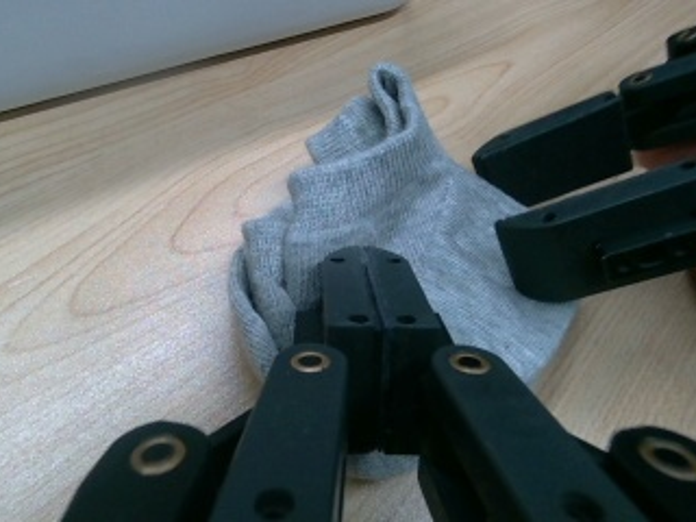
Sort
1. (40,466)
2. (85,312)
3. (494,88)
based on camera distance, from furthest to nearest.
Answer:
(494,88) → (85,312) → (40,466)

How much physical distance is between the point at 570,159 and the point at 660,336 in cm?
5.8

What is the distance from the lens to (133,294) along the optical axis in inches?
4.56

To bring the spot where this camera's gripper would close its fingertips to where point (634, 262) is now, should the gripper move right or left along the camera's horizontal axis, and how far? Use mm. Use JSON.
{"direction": "right", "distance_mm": 58}

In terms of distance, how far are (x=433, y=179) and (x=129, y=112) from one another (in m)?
0.106

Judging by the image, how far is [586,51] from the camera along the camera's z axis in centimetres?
24.0

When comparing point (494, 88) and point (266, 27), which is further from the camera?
point (494, 88)

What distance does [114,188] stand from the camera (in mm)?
135

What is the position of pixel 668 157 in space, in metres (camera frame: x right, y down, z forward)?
(0.087, -0.028, 0.133)

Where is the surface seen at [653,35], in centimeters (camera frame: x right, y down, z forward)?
(16.4, -12.1, 26.4)

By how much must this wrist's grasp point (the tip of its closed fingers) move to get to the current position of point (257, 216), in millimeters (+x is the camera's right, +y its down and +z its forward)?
(-29, -21, 25)

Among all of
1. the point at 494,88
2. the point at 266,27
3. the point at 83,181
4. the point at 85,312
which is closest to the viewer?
the point at 85,312

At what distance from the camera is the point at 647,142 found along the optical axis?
132 mm

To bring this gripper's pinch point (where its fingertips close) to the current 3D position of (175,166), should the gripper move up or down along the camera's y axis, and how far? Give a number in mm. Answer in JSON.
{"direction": "up", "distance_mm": 37}

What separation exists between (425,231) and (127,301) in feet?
0.246

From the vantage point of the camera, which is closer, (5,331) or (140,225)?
(5,331)

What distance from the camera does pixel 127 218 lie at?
129 mm

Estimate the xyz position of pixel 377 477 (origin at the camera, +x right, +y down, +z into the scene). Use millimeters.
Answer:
(6, 43, 95)

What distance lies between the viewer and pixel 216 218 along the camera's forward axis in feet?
0.443

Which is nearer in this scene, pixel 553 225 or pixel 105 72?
pixel 553 225

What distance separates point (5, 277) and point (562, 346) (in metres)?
0.147

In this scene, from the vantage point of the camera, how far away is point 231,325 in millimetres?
117

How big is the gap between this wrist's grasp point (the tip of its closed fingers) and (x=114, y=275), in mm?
62

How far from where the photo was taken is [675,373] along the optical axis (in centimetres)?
13.6

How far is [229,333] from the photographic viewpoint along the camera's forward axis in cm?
11.5

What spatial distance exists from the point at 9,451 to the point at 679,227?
14.3 cm

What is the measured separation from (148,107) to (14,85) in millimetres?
39
